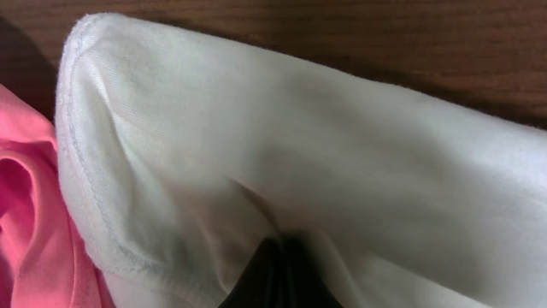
In this frame, does nudging the pink shirt @ (x=52, y=278) right put more distance between it and the gripper?

no

If the gripper moves right, does it get farther from the white fabric @ (x=232, y=145)?

yes

If someone slid the pink shirt @ (x=52, y=278) over to the white fabric @ (x=232, y=145), would it travel up or down in the frame?

up

